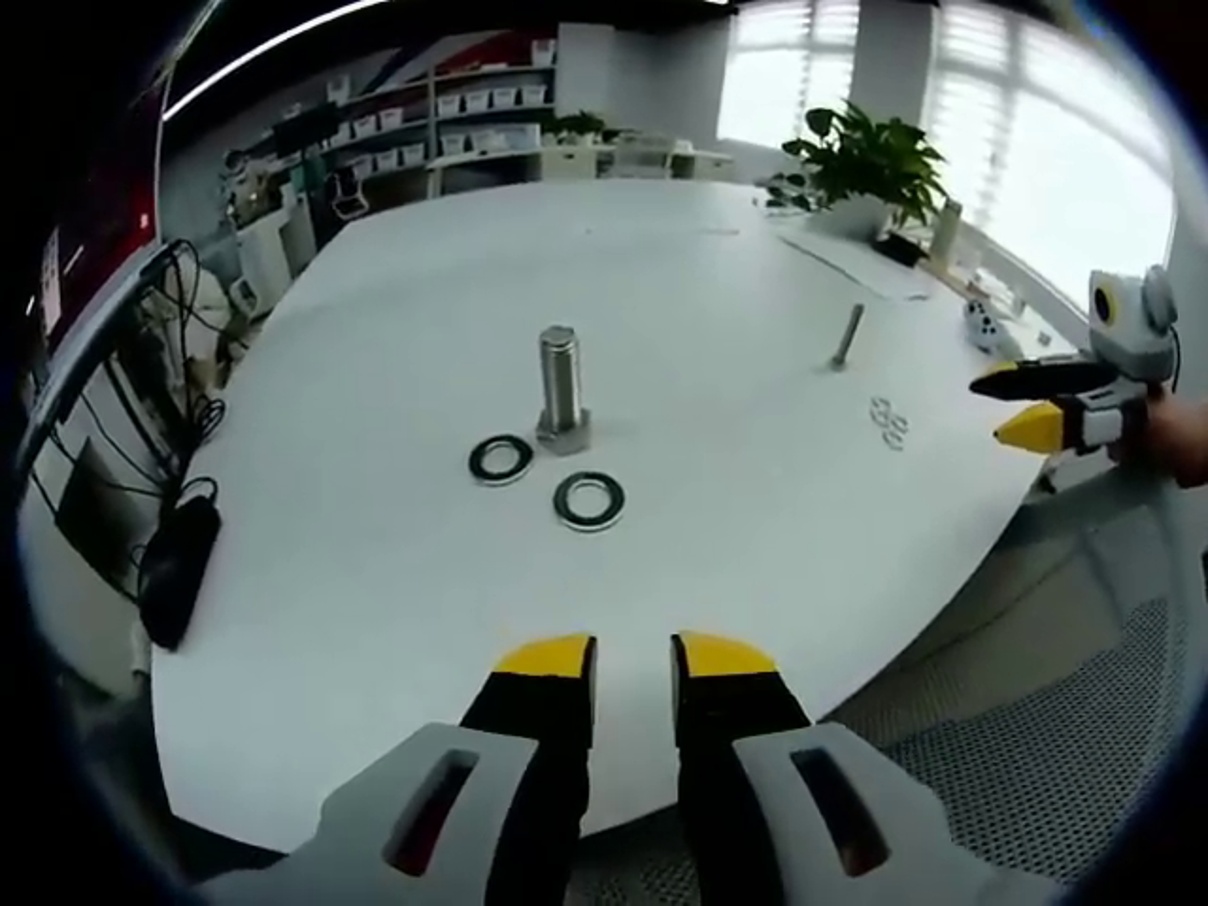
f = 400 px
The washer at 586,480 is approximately 3.6 centimeters in width.
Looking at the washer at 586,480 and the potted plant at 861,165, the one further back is the potted plant.
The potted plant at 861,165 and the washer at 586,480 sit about 97.0 centimeters from each other.
